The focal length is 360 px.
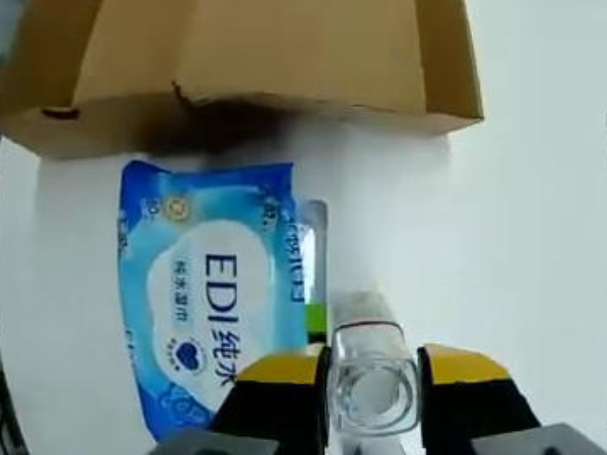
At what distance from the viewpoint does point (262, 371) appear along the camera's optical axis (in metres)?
0.10

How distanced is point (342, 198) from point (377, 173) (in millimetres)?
28

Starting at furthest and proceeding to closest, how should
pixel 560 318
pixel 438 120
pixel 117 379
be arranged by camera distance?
pixel 117 379 > pixel 560 318 > pixel 438 120

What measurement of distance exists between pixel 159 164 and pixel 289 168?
0.11m

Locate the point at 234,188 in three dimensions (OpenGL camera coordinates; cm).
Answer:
(-3.7, 2.0, -18.7)

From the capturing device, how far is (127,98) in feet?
0.48

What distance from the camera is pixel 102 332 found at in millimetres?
232

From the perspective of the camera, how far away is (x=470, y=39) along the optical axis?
17.5cm

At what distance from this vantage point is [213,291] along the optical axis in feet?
0.61

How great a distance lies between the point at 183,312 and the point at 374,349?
0.12m

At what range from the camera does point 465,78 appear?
179 millimetres

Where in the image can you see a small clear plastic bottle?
[372,376]

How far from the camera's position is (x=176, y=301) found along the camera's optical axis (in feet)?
0.62

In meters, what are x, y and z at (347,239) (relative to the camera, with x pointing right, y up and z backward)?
(0.027, -0.007, -0.219)

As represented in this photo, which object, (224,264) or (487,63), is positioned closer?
(224,264)

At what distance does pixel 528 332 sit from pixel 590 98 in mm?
198

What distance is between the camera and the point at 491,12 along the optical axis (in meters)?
0.22

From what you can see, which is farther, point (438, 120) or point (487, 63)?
point (487, 63)
